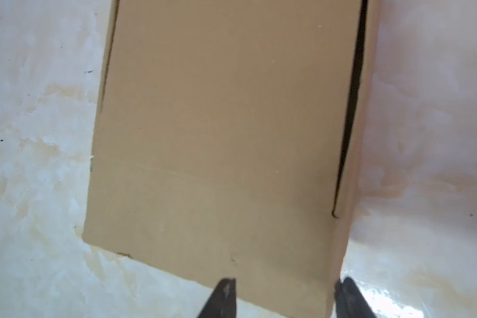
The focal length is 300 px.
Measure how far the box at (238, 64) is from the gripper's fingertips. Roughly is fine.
Close to 100 millimeters.
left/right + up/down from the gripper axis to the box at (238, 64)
Go 21 millimeters to the left and 44 millimeters up.
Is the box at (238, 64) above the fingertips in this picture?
Yes.
